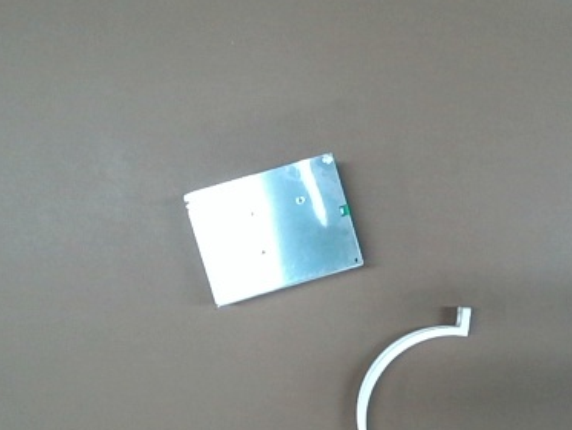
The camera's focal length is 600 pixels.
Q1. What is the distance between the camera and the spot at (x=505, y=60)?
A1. 21.3 in

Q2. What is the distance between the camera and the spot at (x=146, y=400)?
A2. 21.4 in

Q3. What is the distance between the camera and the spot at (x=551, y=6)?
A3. 21.3 in

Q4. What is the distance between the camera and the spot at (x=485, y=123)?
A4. 21.2 in

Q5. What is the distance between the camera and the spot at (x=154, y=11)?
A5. 22.1 in

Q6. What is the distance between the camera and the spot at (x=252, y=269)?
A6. 19.9 in

